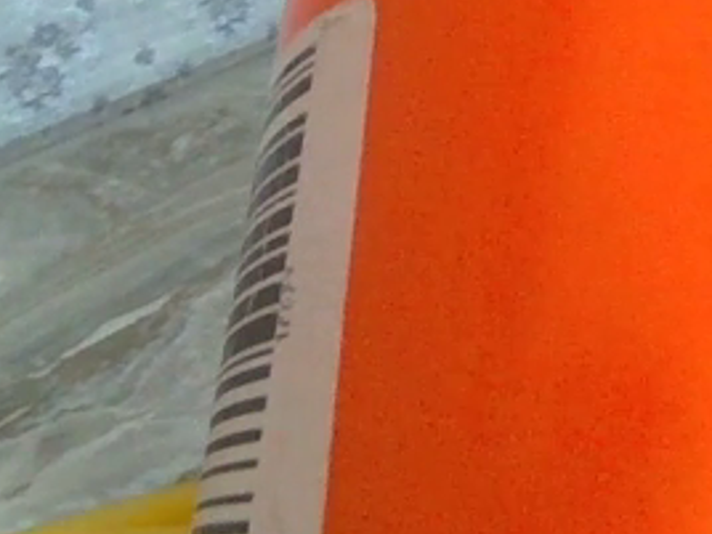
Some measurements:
Q1. Give the depth of pixel column 104, row 344 relative to the camera. Report lengths in m.
A1. 0.467

Q2. So how far away from us is pixel column 197, row 333 in this picture in m?
A2. 0.474

Q3. From this vantage point, how far off is pixel column 304, row 240 in m?
A3. 0.066

Q4. Which sits further from the lens, pixel column 362, row 38 or pixel column 179, row 22?
A4. pixel column 179, row 22

Q5. how far away is pixel column 99, row 128 from the camera in this shot
Report lengths in m.
A5. 0.560

Q6. What distance separates pixel column 112, row 110 from the camera in m?
A6. 0.574

